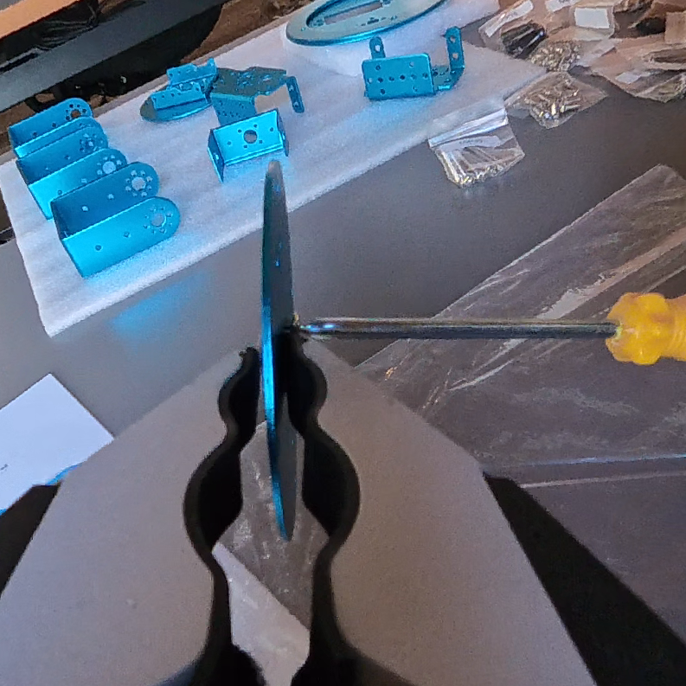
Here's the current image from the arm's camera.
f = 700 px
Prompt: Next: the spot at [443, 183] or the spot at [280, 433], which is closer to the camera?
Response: the spot at [280, 433]

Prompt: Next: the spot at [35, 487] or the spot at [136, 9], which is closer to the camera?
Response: the spot at [35, 487]

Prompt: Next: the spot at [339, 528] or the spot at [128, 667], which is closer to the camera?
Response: the spot at [128, 667]

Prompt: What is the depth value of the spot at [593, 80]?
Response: 40.3 centimeters

